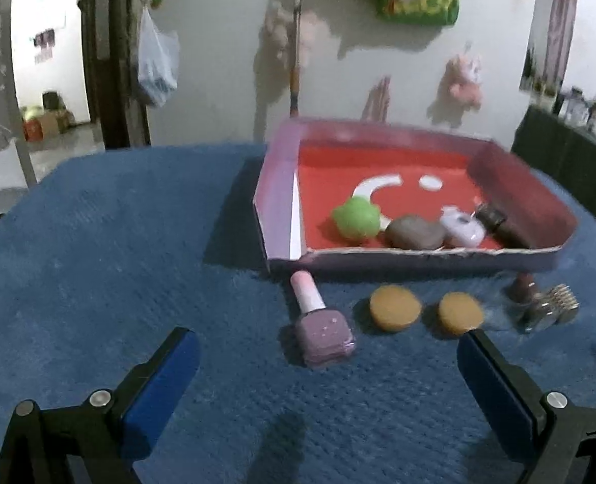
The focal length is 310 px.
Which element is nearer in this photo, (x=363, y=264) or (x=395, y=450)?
(x=395, y=450)

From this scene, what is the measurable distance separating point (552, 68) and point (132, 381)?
184.5cm

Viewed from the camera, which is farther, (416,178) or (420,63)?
(420,63)

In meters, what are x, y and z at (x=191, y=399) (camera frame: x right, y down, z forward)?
(-0.068, 0.096, 0.169)

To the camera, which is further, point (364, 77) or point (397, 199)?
point (364, 77)

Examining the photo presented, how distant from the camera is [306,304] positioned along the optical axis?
21.5 centimetres

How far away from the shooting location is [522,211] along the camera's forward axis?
1.063ft

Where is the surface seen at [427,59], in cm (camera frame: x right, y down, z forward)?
(53.1, -78.1, 109.4)

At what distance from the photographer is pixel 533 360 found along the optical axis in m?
0.180

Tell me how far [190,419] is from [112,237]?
8.51 inches

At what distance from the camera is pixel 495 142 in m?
0.376

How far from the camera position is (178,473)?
131mm

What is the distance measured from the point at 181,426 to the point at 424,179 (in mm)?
396

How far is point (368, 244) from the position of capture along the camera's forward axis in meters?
0.289

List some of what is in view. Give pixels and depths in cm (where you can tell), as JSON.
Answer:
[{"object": "white case", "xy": [463, 230], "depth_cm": 27.5}, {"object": "green ball", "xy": [356, 220], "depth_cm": 27.4}, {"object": "brown pebble", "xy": [414, 233], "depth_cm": 27.3}, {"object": "pink box", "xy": [278, 202]}, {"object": "pink nail polish bottle", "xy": [322, 322], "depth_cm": 19.9}]

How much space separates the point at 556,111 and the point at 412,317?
156.9 centimetres

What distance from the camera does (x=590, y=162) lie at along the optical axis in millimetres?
791

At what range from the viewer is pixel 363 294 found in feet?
0.797
